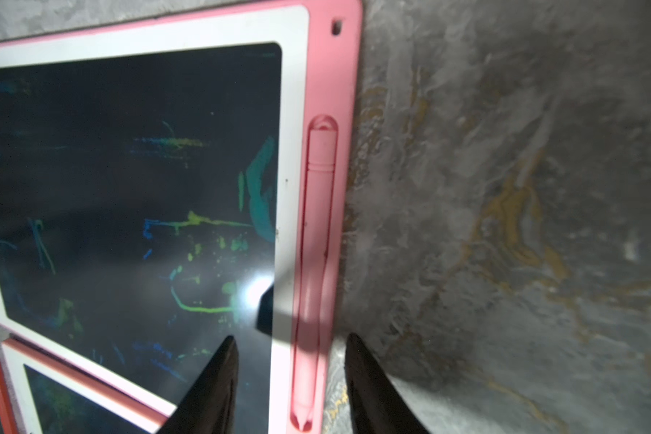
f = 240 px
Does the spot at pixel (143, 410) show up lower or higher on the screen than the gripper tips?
Lower

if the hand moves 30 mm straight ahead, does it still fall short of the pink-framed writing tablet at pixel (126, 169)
Yes

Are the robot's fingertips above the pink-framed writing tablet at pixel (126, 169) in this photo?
No

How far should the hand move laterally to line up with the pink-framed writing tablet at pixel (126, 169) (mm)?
left 80

